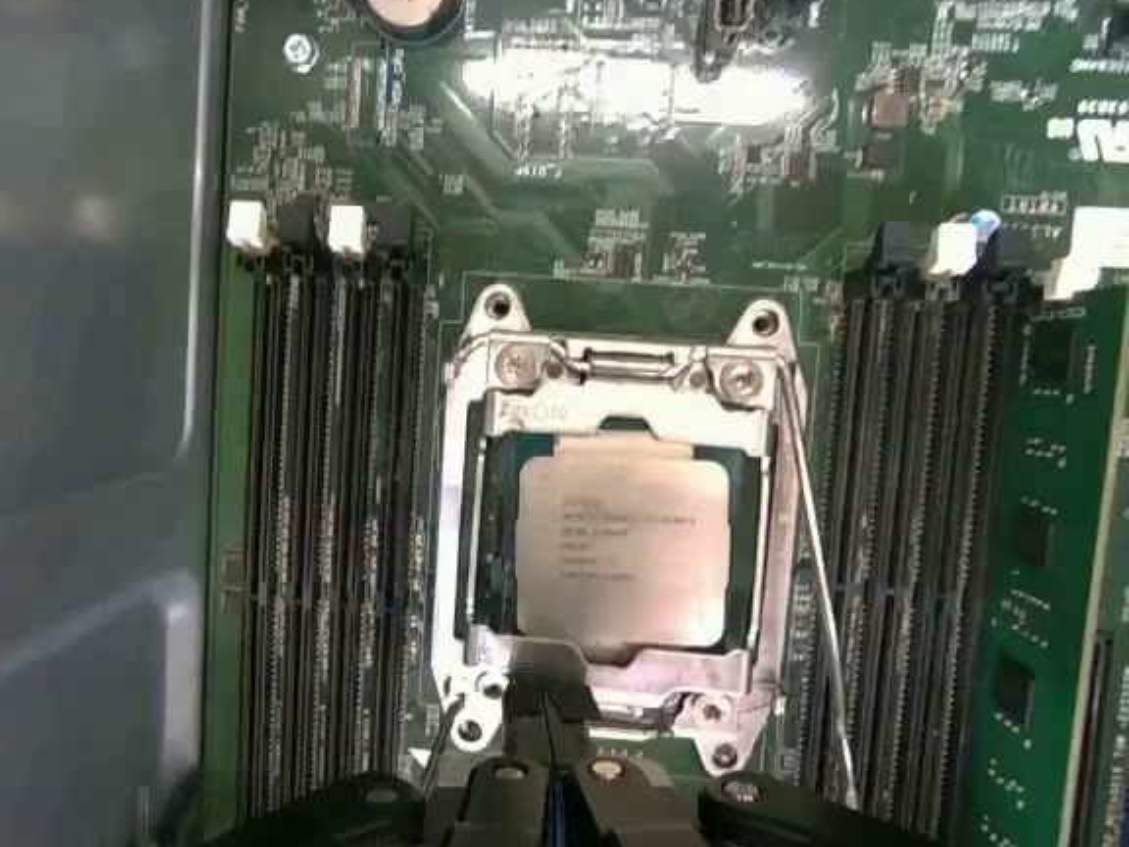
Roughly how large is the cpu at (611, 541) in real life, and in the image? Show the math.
Actual size ≈ 4.4 cm
Endpoints: (516, 541), (730, 541)
Size in the image = 730 − 516 = 214 px
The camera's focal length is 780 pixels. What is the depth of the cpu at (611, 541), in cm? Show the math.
Depth = focal length × actual size / size in the image = 780 × 4.4 / 214 = 16.0 cm
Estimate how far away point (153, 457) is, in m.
0.158
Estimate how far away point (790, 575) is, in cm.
16.6
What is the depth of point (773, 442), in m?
0.162
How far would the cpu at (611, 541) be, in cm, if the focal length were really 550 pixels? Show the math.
Depth = focal length × actual size / size in the image = 550 × 4.4 / 214 = 11.3 cm
